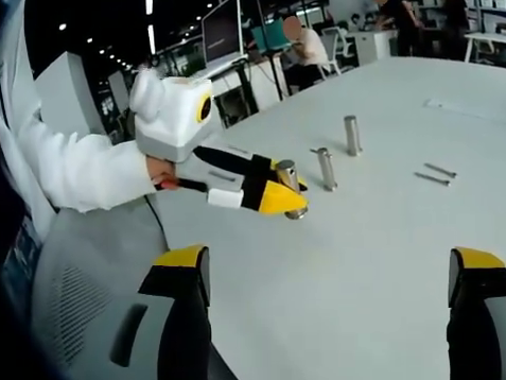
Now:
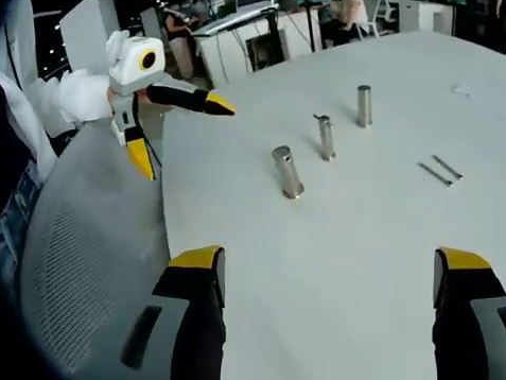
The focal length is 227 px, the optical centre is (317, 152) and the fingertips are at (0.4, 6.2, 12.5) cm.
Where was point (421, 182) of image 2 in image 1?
[419, 188]
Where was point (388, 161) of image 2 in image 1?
[386, 178]
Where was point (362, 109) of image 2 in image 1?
[351, 139]
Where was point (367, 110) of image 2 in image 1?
[356, 139]
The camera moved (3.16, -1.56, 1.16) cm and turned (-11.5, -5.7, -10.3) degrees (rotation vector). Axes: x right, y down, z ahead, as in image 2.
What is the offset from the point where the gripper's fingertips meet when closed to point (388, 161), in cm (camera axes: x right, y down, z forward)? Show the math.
In image 1: (386, 178)
Lens distortion: small
With the camera's turn undone = (386, 178) rotated by (11.5, 5.7, 10.3) degrees = (409, 147)
Shift in x = 409 - 388 = 21 px
Pixels from centre = 409 - 317 = 92 px
Depth = (focal length * move right - pixels from centre * move ahead) / shift = (227 * 3.16 - 92 * 1.16) / 21 = (717.32 - 106.72) / 21 = 610.6 / 21 = 29.1 cm
Right of the camera ~ 9.5 cm
Down from the camera ~ 1.3 cm
From the fingertips = (right, down, depth) - fingertips = (9.5, 1.3, 29.1) - (0.4, 6.2, 12.5) = (9.1, -4.9, 16.6) cm
Between the fingers? no
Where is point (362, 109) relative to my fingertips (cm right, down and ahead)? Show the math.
In image 1: (351, 139)
Lens distortion: small
With the camera's turn undone = (351, 139) rotated by (11.5, 5.7, 10.3) degrees = (382, 100)
Shift in x = 382 - 362 = 20 px
Pixels from centre = 382 - 317 = 65 px
Depth = (focal length * move right - pixels from centre * move ahead) / shift = (227 * 3.16 - 65 * 1.16) / 20 = (717.32 - 75.4) / 20 = 641.92 / 20 = 32.1 cm
Right of the camera ~ 6.6 cm
Down from the camera ~ -6.1 cm
From the fingertips = (right, down, depth) - fingertips = (6.6, -6.1, 32.1) - (0.4, 6.2, 12.5) = (6.2, -12.3, 19.6) cm
Between the fingers? no
